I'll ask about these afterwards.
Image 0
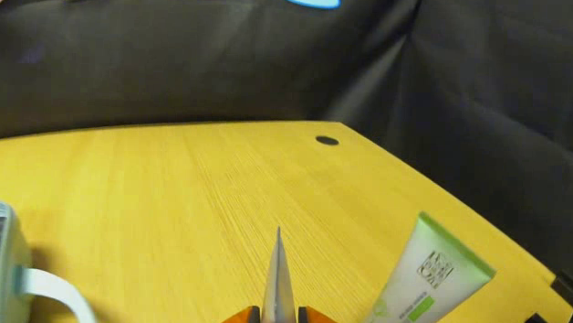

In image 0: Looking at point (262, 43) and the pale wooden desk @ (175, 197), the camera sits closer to the pale wooden desk @ (175, 197).
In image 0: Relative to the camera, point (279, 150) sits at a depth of 54.8 cm.
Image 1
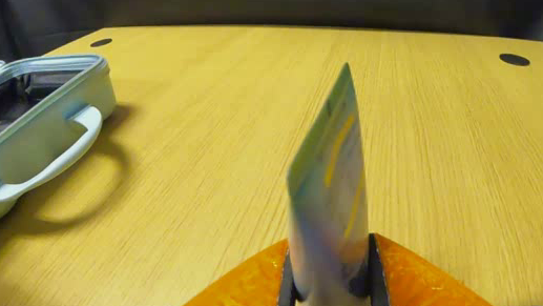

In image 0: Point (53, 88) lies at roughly 41.6 cm from the camera.
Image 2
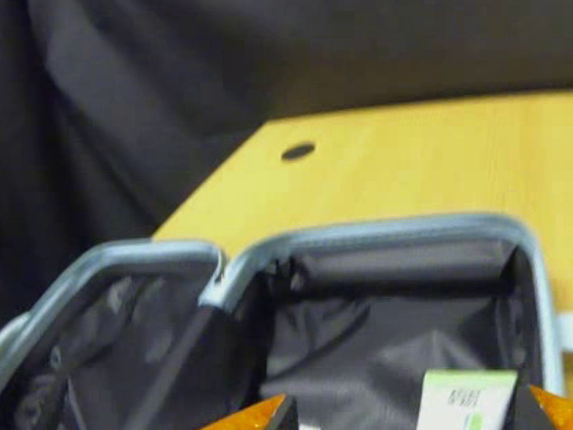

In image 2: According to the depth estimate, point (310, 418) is 28.6 cm from the camera.
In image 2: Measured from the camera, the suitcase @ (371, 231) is 33.3 cm away.
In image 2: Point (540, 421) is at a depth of 10.3 cm.
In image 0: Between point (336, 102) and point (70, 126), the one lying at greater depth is point (336, 102).
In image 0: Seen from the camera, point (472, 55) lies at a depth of 63.3 cm.
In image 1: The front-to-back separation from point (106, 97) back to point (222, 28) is 29.8 cm.
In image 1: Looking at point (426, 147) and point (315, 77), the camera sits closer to point (426, 147).
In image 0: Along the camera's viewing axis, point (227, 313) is 20.9 cm out.
